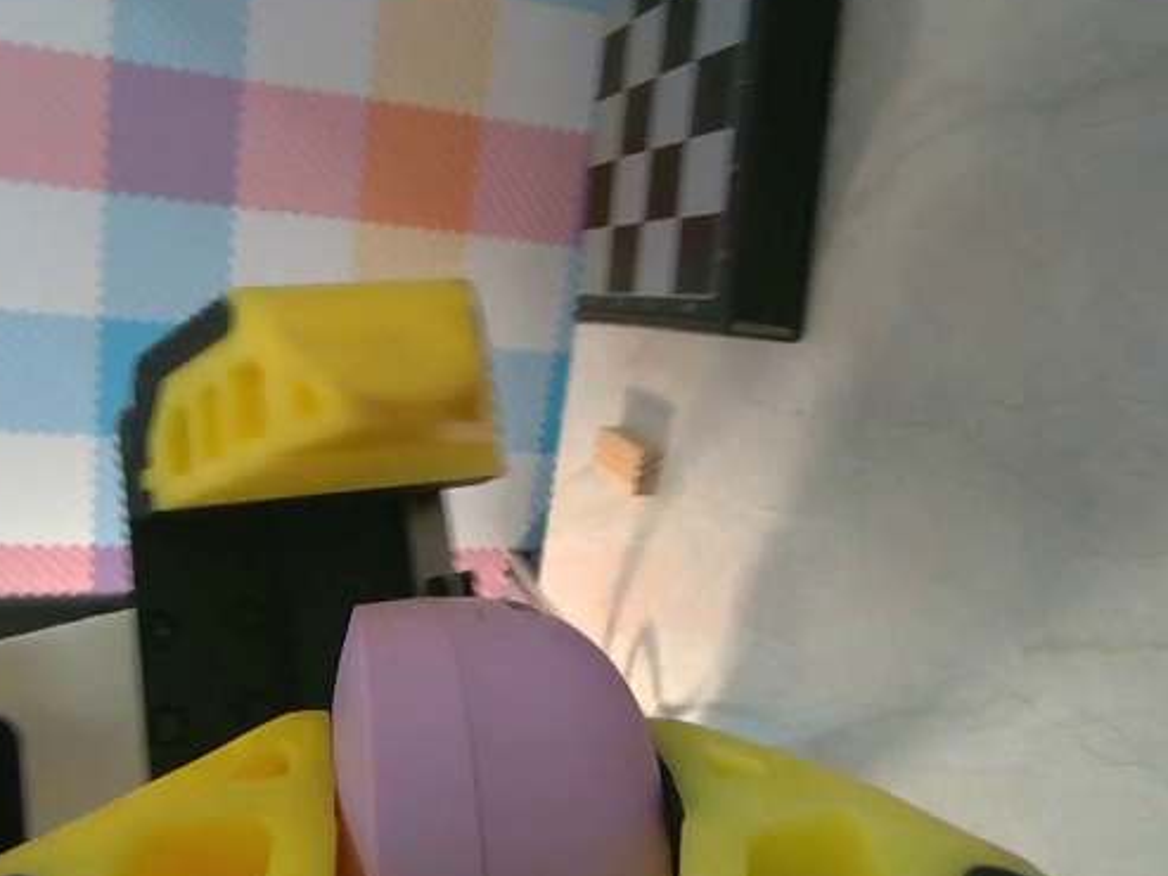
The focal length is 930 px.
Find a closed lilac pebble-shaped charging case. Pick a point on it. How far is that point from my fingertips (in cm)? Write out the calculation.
Where the fingertips would meet: at (496, 773), depth ≈ 9.3 cm
Closed lilac pebble-shaped charging case: at (493, 796), depth ≈ 6.8 cm
Forward = object depth − fingertip depth = 6.8 − 9.3 = -2.5 cm
Right of the fingertips ≈ -0.1 cm
Down from the fingertips ≈ -0.8 cm
Distance = √(forward² + right² + down²) = √((-2.5)² + (-0.1)² + (-0.8)²) = 2.6 cm
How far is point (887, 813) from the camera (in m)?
0.069
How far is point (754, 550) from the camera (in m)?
0.474
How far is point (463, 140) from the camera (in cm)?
69.9
